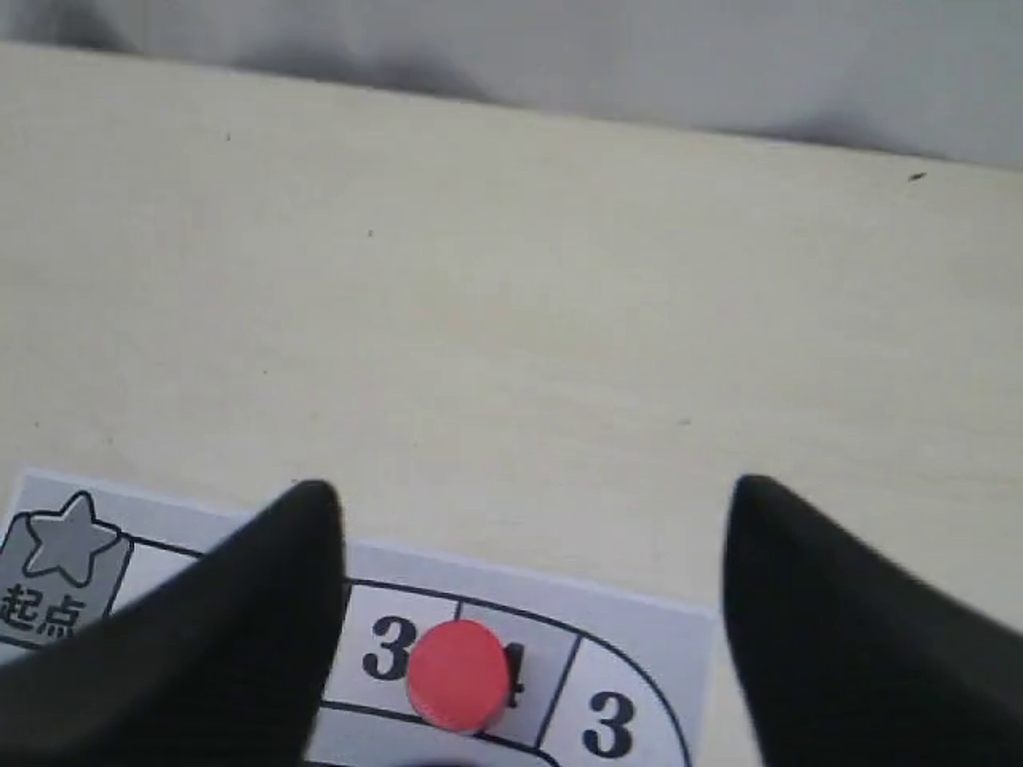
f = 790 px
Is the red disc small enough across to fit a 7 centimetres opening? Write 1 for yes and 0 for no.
1
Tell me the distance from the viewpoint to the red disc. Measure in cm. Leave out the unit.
25.5
